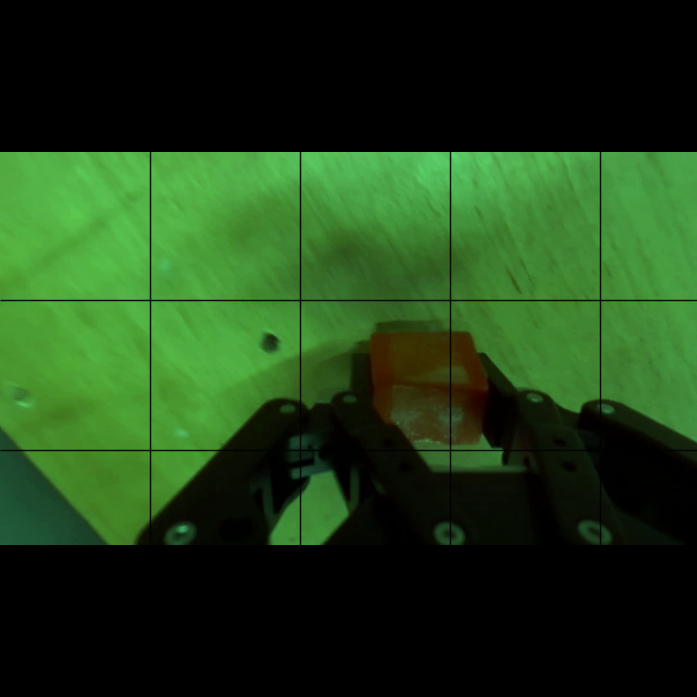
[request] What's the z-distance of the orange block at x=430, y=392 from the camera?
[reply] 5.5 inches from the camera.
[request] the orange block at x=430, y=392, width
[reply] I'd estimate 1.6 inches.
